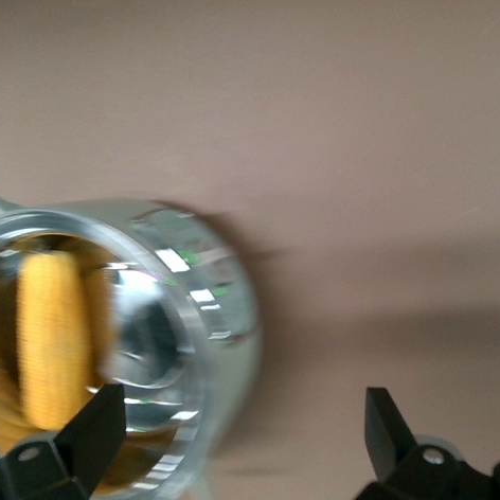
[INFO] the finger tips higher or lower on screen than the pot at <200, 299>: lower
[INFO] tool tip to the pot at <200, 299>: 5.5 in
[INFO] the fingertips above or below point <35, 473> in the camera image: above
